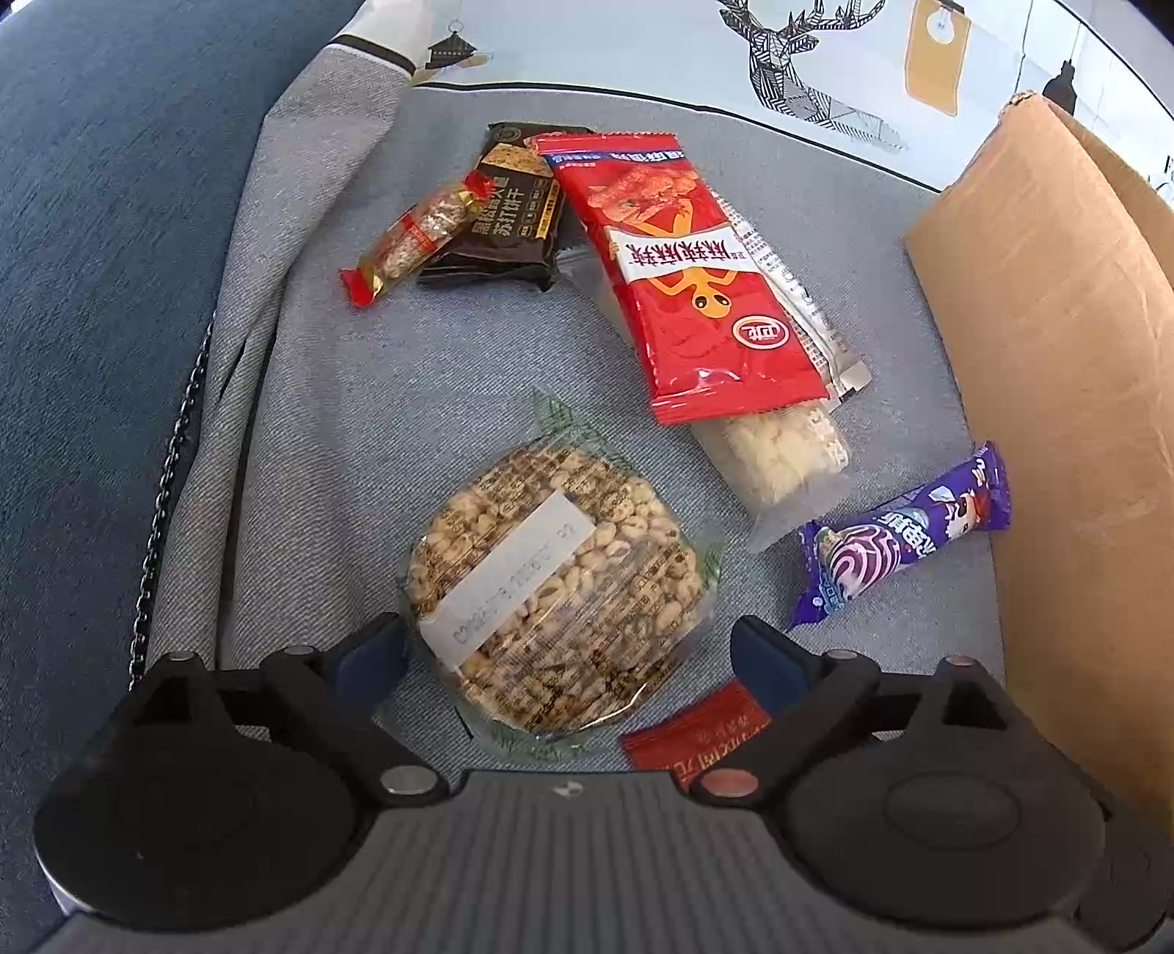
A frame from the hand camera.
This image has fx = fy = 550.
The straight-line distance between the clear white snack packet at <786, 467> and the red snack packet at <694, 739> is 90 mm.
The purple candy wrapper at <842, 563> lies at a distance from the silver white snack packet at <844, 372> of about 91 mm.
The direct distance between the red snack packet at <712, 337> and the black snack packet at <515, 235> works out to 87 mm.
